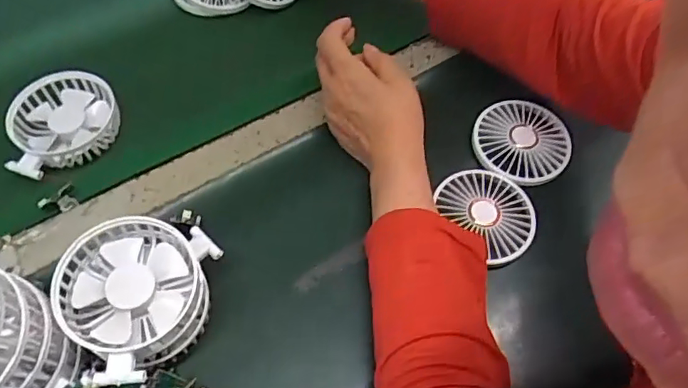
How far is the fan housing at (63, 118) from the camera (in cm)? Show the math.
Opposite edges: (4, 124), (120, 124)
Actual size ≈ 10.4 cm
Size in the image = 120 - 4 = 116 px
Focal length ≈ 540 px
Depth = focal length * actual size / size in the image = 540 * 10.4 / 116 = 48.4 cm
